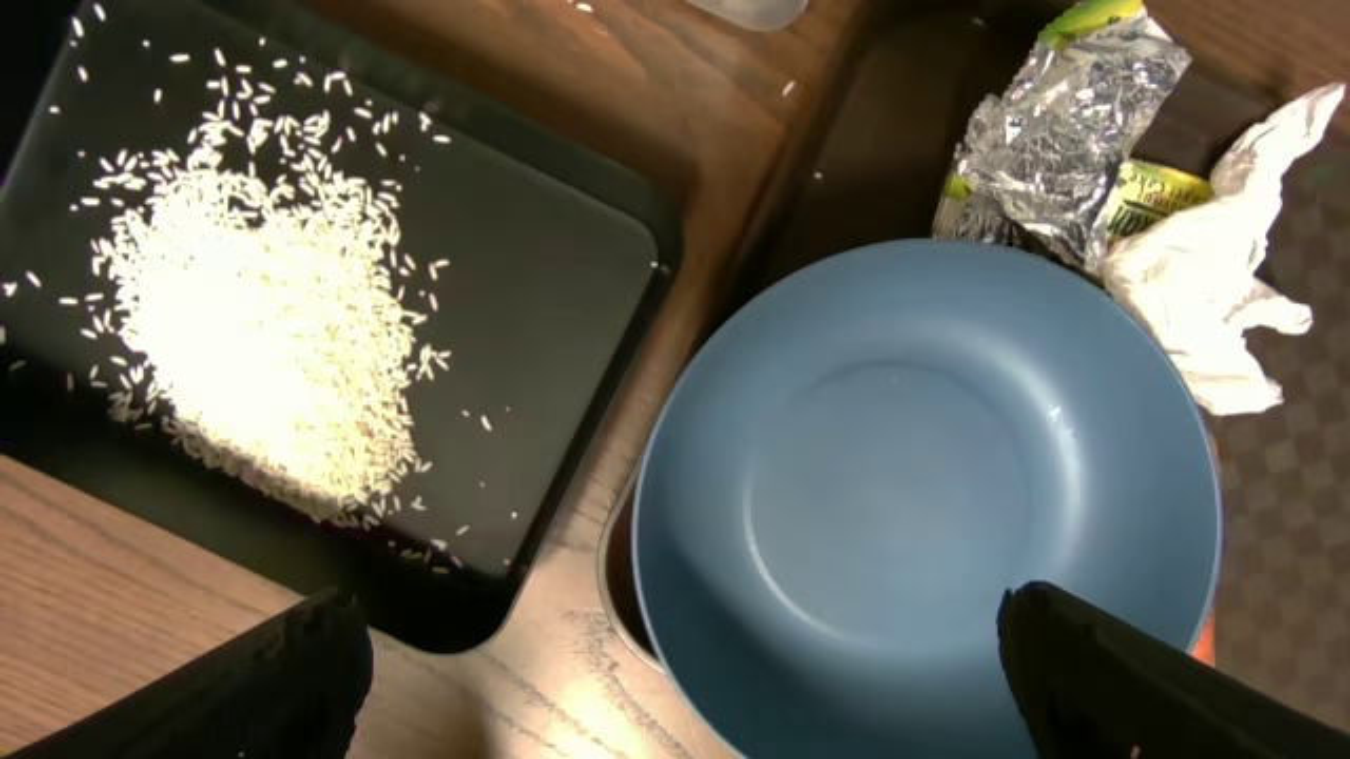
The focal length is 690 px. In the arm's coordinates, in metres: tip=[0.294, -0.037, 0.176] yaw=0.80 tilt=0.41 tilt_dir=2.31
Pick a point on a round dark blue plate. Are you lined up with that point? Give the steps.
Round dark blue plate: at (931, 445)
Where the gripper would land: (665, 461)
Error right in the image ≈ 0.108 m
Error up in the image ≈ 0.001 m
Image right, in the arm's axes = (cos(yaw), sin(yaw)) = (cos(0.80), sin(0.80)) = (0.697, 0.717)
Image up, in the arm's axes = (-sin(yaw), cos(yaw)) = (-0.717, 0.697)
Move = error right × image right + error up × image up = 0.108 × (0.697, 0.717) + 0.001 × (-0.717, 0.697) = (0.075, 0.078) m
Goal = tip + move = (0.294, -0.037) + (0.075, 0.078) = (0.369, 0.041) m
Length of the move = √(0.075² + 0.078²) = 0.108 m
Lined up (within 0.02 m)? 0.108 ≥ 0.02, so no
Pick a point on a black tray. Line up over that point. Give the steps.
Black tray: at (551, 224)
Where the gripper would land: (665, 461)
Error right in the image ≈ -0.045 m
Error up in the image ≈ 0.087 m
Image right, in the arm's axes = (cos(yaw), sin(yaw)) = (cos(0.80), sin(0.80)) = (0.697, 0.717)
Image up, in the arm's axes = (-sin(yaw), cos(yaw)) = (-0.717, 0.697)
Move = error right × image right + error up × image up = -0.045 × (0.697, 0.717) + 0.087 × (-0.717, 0.697) = (-0.094, 0.028) m
Goal = tip + move = (0.294, -0.037) + (-0.094, 0.028) = (0.200, -0.009) m
Length of the move = √((-0.094)² + 0.028²) = 0.098 m
Lined up already (within 0.02 m)? 0.098 ≥ 0.02, so no
